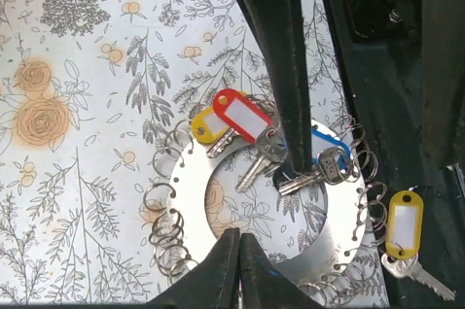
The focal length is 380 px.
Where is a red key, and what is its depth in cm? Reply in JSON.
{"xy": [238, 113], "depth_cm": 27.4}
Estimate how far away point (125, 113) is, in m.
0.293
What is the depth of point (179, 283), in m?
0.093
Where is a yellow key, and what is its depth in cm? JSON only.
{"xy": [401, 243], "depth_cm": 26.2}
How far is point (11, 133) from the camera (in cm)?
29.0
